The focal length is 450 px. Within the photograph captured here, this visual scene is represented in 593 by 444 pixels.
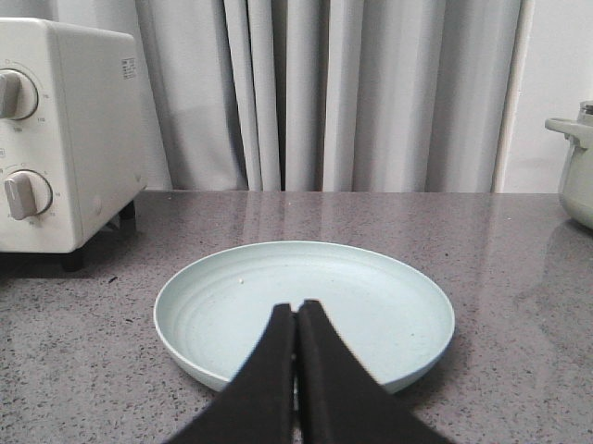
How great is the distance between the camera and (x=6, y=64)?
0.328 m

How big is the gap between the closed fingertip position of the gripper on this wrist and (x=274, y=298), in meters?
0.243

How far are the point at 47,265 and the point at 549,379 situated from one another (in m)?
0.407

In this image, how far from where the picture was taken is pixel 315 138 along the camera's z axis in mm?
693

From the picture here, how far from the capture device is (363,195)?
673 millimetres

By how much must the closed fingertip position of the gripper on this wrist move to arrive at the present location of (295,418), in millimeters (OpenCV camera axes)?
(-3, 51, 66)

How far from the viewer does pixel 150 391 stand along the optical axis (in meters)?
0.260

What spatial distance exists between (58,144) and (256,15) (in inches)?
14.89

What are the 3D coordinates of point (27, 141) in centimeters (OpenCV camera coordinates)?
(-20.5, -5.3, 34.5)

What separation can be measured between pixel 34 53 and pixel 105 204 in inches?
5.84

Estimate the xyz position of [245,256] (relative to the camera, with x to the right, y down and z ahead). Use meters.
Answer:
(-0.048, 0.039, 0.394)

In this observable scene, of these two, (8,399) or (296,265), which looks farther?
(296,265)

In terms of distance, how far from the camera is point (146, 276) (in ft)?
1.309

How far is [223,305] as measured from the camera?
0.343 meters

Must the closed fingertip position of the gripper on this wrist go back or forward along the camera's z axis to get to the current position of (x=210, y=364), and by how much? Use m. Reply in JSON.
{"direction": "forward", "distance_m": 0.160}

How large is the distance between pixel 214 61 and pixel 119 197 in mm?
282

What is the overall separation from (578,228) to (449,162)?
0.717 feet

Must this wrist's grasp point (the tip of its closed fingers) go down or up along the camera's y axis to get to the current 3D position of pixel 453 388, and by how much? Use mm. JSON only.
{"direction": "down", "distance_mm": 72}

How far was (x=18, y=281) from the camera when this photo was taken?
1.256ft

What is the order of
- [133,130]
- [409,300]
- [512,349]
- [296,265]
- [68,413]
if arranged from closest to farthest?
[68,413] → [512,349] → [409,300] → [296,265] → [133,130]

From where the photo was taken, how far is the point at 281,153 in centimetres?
70.4

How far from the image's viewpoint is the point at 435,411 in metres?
0.252

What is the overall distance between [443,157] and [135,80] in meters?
0.467

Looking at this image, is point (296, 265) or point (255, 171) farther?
point (255, 171)

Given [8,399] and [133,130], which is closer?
[8,399]

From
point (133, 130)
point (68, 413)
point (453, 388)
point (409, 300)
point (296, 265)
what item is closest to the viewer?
point (68, 413)

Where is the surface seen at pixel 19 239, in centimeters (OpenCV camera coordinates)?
(-22.5, 2.2, 36.8)
